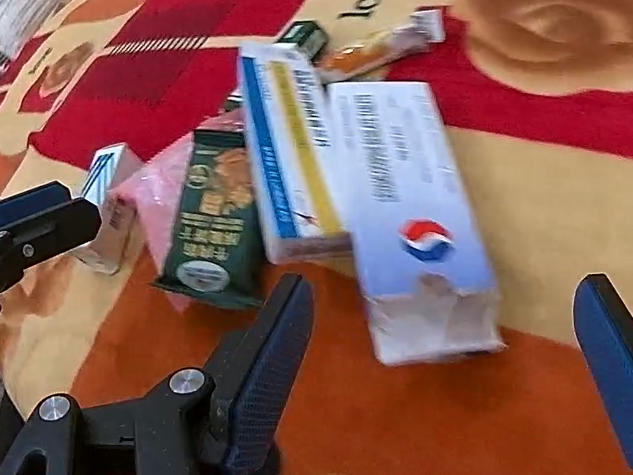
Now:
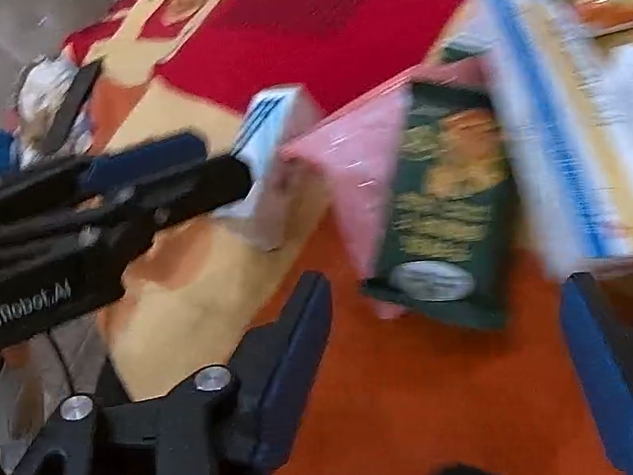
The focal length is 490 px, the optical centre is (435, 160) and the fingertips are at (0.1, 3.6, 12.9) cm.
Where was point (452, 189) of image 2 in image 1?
[219, 208]
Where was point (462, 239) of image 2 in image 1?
[223, 244]
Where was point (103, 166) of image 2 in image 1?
out of view
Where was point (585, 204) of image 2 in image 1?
[282, 202]
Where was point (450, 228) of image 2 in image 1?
[215, 236]
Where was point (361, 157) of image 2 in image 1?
[161, 190]
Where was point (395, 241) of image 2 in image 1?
[179, 249]
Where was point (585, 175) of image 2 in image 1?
[288, 182]
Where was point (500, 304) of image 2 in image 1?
[255, 290]
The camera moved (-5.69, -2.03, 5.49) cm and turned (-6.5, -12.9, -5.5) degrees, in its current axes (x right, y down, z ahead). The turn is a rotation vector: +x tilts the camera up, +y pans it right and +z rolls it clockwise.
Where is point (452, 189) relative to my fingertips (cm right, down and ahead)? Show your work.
Match in image 1: (219, 208)
Lens distortion: too large to triangulate
Depth ≈ 17.2 cm
Right of the camera = (x - centre x) * depth / focal length = (452 - 435) * 17.2 / 490 = 0.6 cm
Down from the camera = (y - centre y) * depth / focal length = (189 - 160) * 17.2 / 490 = 1.0 cm
From the fingertips = (right, down, depth) - fingertips = (0.6, 1.0, 17.2) - (0.1, 3.6, 12.9) = (0.5, -2.6, 4.3) cm
Between the fingers? no
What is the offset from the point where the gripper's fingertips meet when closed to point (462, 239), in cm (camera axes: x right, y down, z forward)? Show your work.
Match in image 1: (223, 244)
Lens distortion: too large to triangulate
Depth ≈ 16.3 cm
Right of the camera = (x - centre x) * depth / focal length = (462 - 435) * 16.3 / 490 = 0.9 cm
Down from the camera = (y - centre y) * depth / focal length = (239 - 160) * 16.3 / 490 = 2.6 cm
From the fingertips = (right, down, depth) - fingertips = (0.9, 2.6, 16.3) - (0.1, 3.6, 12.9) = (0.8, -1.0, 3.4) cm
Between the fingers? no
